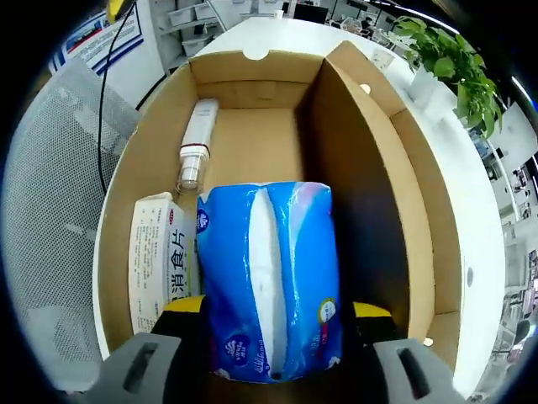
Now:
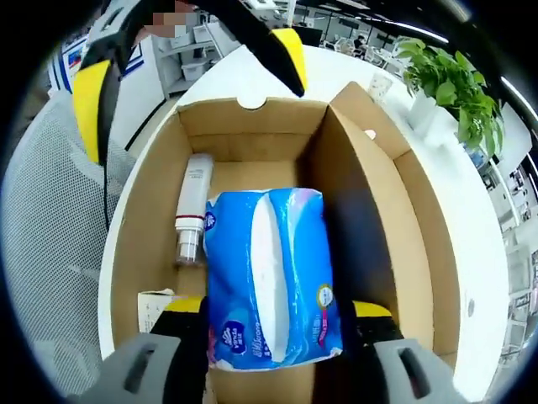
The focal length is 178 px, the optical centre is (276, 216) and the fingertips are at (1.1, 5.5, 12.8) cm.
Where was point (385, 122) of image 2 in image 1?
[379, 79]
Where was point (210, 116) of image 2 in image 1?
[218, 66]
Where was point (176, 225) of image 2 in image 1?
[181, 153]
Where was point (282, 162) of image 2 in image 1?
[282, 110]
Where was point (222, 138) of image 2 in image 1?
[227, 86]
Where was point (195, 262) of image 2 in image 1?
[196, 185]
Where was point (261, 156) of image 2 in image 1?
[262, 103]
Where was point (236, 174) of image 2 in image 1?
[238, 122]
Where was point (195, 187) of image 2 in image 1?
[201, 123]
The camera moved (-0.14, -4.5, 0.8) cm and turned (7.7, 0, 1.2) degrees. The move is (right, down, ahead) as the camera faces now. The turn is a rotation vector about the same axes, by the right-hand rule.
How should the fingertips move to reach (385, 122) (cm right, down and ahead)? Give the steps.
Same point in image 1: (379, 79)
Lens distortion: too large to triangulate
Depth ≈ 16.3 cm
Right of the camera ≈ 13.2 cm
Down from the camera ≈ -11.4 cm
Offset = (right, down, depth) - fingertips = (13.2, -11.4, 16.3) - (1.1, 5.5, 12.8) = (12.1, -16.9, 3.5) cm
Would the fingertips close on that exact spot? no
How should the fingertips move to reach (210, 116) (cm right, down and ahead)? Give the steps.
Same point in image 1: (218, 66)
Lens distortion: too large to triangulate
Depth ≈ 15.0 cm
Right of the camera ≈ -6.7 cm
Down from the camera ≈ -10.1 cm
Offset = (right, down, depth) - fingertips = (-6.7, -10.1, 15.0) - (1.1, 5.5, 12.8) = (-7.8, -15.6, 2.2) cm
Would the fingertips close on that exact spot? no
